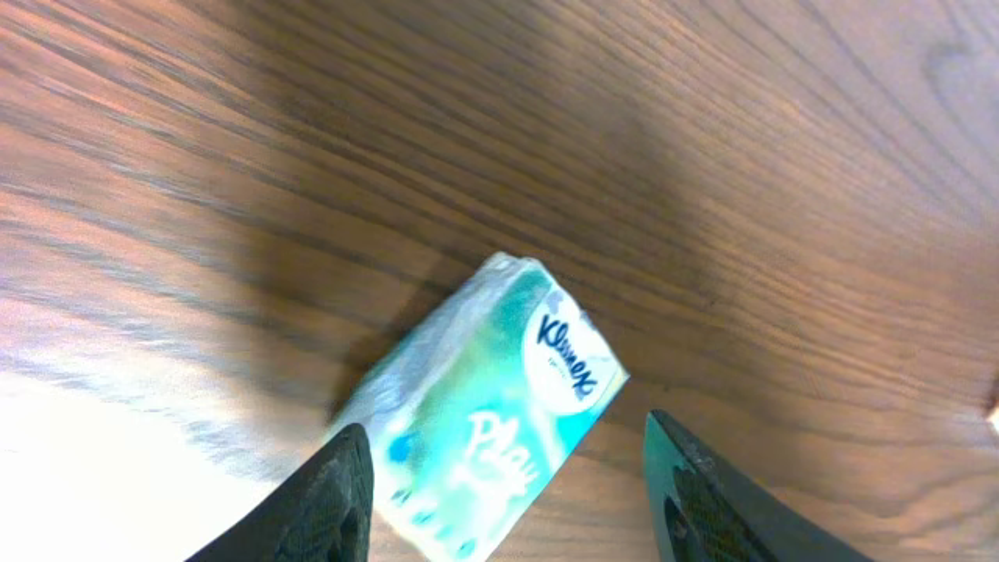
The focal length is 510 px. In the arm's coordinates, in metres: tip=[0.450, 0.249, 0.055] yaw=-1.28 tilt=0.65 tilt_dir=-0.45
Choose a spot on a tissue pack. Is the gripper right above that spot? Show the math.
Tissue pack: pixel (475, 422)
Going straight down, the gripper lands at: (438, 428)
Offset right in the picture ≈ 0.009 m
Offset up in the picture ≈ 0.001 m
Picture right, in the arm's axes = (cos(yaw), sin(yaw)) = (cos(-1.28), sin(-1.28)) = (0.287, -0.958)
Picture up, in the arm's axes = (-sin(yaw), cos(yaw)) = (0.958, 0.287)
Move = offset right * picture right + offset up * picture up = 0.009 * (0.287, -0.958) + 0.001 * (0.958, 0.287) = (0.004, -0.008) m
Goal = tip + move = (0.450, 0.249) + (0.004, -0.008) = (0.454, 0.241) m
Distance to move = sqrt(0.004^2 + (-0.008)^2) = 0.009 m
Lined up (within 0.02 m)? 0.009 < 0.02, so yes
